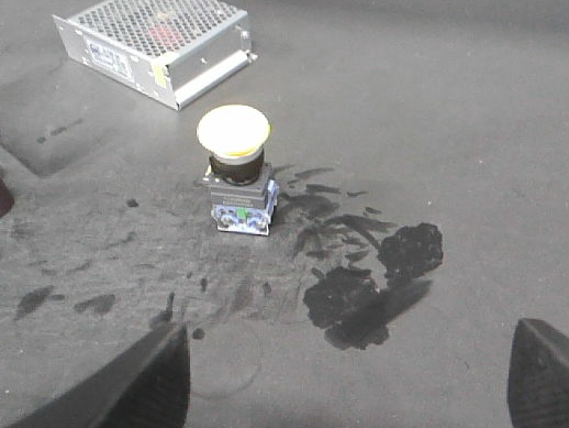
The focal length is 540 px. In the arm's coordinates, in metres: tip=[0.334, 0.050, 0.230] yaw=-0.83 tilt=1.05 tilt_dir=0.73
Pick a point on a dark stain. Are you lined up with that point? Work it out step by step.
Dark stain: at (99, 305)
Where the gripper would land if lowered straight down: below the image
Offset right in the image: about -0.134 m
Offset up in the image: about 0.104 m
Image right, in the arm's axes = (cos(yaw), sin(yaw)) = (cos(-0.83), sin(-0.83)) = (0.675, -0.738)
Image up, in the arm's axes = (-sin(yaw), cos(yaw)) = (0.738, 0.675)
Move = offset right * image right + offset up * image up = -0.134 * (0.675, -0.738) + 0.104 * (0.738, 0.675) = (-0.014, 0.169) m
Goal = tip + move = (0.334, 0.050) + (-0.014, 0.169) = (0.320, 0.219) m
Distance to move = sqrt((-0.014)^2 + 0.169^2) = 0.170 m
Lined up (within 0.02 m)? 0.170 >= 0.02, so no
